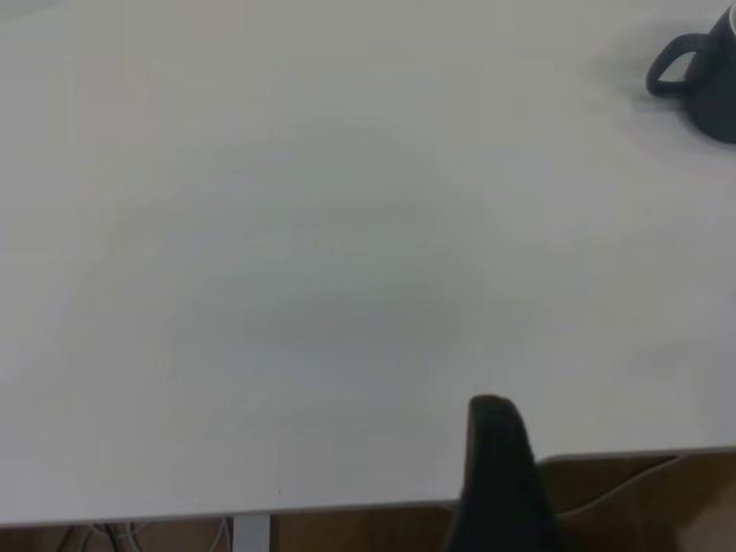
* **3D dist point (582,376) to point (224,36):** 16.3 inches
* **foreground pick, point (654,55) vs point (461,327):** point (461,327)
* **measured depth of point (582,376):** 19.2 inches
